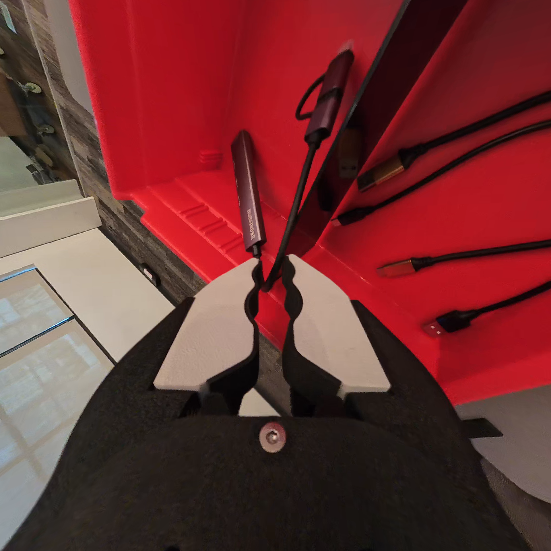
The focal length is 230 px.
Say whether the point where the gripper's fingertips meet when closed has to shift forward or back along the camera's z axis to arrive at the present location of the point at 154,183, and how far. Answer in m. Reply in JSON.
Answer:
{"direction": "forward", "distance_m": 0.057}

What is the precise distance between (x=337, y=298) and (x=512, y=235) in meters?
0.123

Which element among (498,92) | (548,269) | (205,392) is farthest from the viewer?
(548,269)

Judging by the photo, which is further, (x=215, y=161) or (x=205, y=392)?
(x=215, y=161)

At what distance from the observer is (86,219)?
2.602m

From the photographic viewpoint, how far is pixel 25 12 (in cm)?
158.9

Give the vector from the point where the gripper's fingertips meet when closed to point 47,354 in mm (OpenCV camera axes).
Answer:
(-1946, 686, 1830)

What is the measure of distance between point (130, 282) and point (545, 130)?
293.5 centimetres

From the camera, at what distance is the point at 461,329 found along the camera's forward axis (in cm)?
17.2

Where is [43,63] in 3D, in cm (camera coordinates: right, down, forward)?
(-178.7, -163.5, 178.1)

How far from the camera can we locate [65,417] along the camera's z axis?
5.872ft

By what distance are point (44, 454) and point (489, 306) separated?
2.643 meters

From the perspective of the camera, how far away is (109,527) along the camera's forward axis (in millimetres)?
38

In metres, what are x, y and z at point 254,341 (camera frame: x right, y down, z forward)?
(-0.007, 0.022, 0.076)

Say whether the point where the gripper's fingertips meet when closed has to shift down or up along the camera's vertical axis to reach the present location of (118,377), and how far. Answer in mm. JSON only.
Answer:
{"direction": "down", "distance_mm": 37}

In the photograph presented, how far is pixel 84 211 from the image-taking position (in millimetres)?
2529

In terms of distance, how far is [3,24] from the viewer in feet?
6.122

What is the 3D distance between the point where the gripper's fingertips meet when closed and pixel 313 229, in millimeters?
44

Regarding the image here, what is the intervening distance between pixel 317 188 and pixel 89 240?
10.914ft

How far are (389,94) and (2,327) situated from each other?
3091 millimetres

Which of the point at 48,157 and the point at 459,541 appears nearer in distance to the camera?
the point at 459,541

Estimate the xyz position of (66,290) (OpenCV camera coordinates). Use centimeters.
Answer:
(-203.0, 14.9, 224.5)

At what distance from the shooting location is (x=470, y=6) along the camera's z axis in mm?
105

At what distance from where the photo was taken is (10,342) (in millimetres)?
1940

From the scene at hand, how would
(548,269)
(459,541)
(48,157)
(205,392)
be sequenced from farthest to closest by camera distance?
(48,157) → (548,269) → (205,392) → (459,541)

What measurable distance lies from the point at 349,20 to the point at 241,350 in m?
0.187

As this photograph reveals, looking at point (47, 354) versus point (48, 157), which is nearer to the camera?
point (47, 354)
